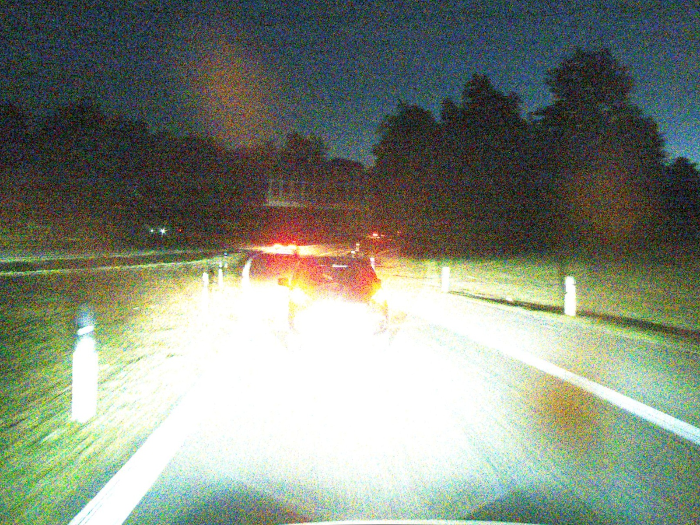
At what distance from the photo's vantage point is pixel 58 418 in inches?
265

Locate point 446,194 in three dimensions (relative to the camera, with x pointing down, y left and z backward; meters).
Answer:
(-4.40, -6.57, -47.48)

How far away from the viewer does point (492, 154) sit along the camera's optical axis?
4624cm

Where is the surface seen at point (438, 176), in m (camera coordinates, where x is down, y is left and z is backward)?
(-6.08, -6.54, -52.01)

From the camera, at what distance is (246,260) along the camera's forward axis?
51171mm

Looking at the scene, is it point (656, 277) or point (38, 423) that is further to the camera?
point (656, 277)

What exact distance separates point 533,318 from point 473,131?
33195mm

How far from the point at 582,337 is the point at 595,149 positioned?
37283mm

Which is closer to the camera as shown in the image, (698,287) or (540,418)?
(540,418)

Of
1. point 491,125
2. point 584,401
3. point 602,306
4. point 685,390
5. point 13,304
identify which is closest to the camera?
point 584,401

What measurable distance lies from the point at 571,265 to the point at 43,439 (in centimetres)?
3533

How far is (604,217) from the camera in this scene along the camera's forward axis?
46239 millimetres

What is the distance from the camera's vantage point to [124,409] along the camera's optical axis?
710 centimetres

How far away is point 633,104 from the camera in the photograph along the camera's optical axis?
53.4 meters

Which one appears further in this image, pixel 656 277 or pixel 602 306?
pixel 656 277

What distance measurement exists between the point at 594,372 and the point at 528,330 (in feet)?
17.5

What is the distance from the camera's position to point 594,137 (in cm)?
4740

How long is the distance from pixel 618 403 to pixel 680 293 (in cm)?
1892

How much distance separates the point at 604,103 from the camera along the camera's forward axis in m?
53.1

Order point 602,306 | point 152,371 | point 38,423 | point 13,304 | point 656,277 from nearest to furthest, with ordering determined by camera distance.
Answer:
point 38,423
point 152,371
point 13,304
point 602,306
point 656,277

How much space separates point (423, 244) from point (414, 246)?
711 millimetres

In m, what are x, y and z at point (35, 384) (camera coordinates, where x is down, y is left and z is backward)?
(1.41, 3.81, -8.78)

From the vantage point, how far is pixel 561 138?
46513 mm
